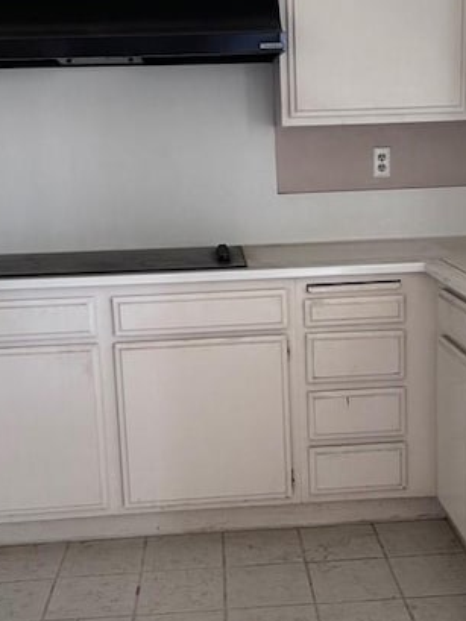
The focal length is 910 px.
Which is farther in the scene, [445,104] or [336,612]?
[445,104]

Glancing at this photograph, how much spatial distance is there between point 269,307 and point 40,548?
3.61 feet

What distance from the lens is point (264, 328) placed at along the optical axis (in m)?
2.87

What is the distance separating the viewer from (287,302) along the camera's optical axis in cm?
286

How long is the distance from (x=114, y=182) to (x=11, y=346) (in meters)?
0.76

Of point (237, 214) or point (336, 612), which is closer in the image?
point (336, 612)

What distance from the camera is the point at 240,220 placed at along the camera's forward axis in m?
3.31

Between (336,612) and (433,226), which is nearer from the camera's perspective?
(336,612)

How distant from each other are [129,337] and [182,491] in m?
0.53

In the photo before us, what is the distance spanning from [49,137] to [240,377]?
1125 millimetres

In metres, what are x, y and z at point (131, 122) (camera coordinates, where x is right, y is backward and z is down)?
(-0.36, -3.24, -0.67)

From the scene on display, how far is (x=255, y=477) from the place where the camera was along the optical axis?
2.95 meters

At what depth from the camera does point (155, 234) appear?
331cm

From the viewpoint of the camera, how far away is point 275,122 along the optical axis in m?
3.23

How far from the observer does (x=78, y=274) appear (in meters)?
2.84

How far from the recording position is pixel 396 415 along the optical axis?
294cm

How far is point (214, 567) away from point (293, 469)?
402 millimetres

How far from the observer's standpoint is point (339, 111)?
9.80 ft

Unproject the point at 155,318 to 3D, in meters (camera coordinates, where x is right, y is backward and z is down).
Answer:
(-0.24, -2.84, 0.02)

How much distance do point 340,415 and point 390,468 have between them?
9.9 inches

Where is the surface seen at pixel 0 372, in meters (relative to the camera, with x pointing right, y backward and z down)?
(-0.72, -2.86, 0.19)
